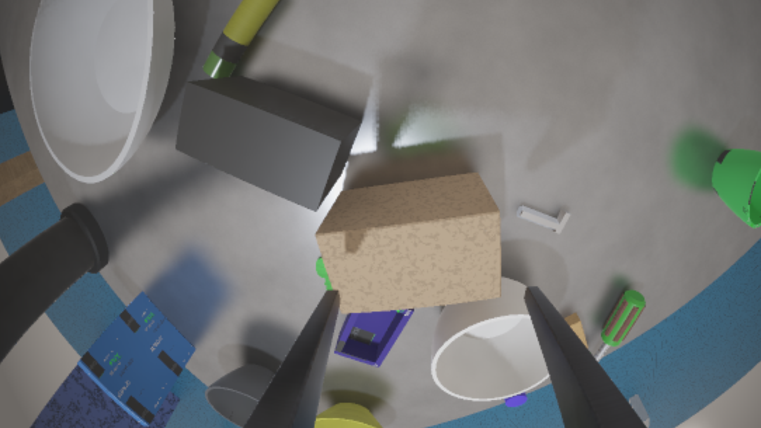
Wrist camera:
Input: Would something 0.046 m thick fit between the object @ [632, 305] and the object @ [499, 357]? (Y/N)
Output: Y.
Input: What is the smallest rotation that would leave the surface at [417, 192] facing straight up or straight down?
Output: 90°.
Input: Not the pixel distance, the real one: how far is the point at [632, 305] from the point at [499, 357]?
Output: 0.134 m.
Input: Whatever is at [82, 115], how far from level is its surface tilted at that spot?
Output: 49°.
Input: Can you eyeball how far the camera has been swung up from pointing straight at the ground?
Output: 26°.
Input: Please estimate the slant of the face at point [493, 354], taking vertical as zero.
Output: 20°.
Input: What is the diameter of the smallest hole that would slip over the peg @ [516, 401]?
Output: 0.022 m.
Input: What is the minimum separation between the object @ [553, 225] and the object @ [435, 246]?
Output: 0.026 m.
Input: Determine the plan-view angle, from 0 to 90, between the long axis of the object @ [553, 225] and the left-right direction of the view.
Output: 18°.
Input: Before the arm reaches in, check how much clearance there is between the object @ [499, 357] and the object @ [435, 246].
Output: 0.019 m.
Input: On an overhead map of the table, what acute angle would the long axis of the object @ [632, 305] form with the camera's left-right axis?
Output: 83°.
